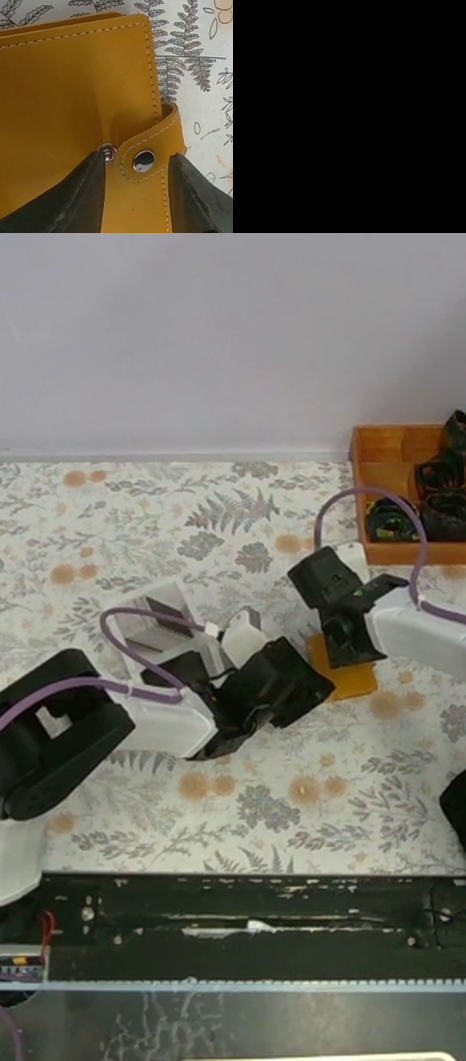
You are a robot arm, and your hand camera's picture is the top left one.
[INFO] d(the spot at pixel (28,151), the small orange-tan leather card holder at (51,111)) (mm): 18
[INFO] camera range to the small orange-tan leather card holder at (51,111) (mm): 144
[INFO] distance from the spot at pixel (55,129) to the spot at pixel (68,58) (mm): 27
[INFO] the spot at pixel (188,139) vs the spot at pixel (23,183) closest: spot at pixel (23,183)
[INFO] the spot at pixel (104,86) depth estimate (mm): 146
